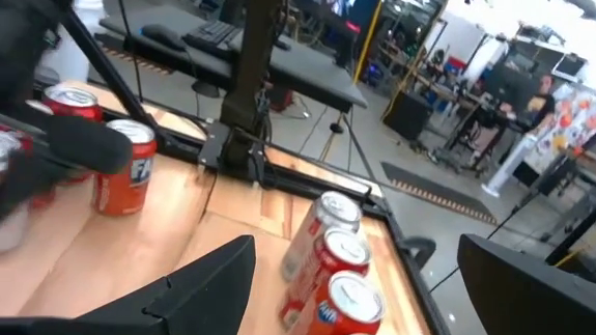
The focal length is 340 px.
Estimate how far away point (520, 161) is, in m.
4.220
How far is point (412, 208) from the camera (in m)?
2.975
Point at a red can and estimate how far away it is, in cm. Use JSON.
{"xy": [339, 253], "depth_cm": 33.4}
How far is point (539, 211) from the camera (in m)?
4.260
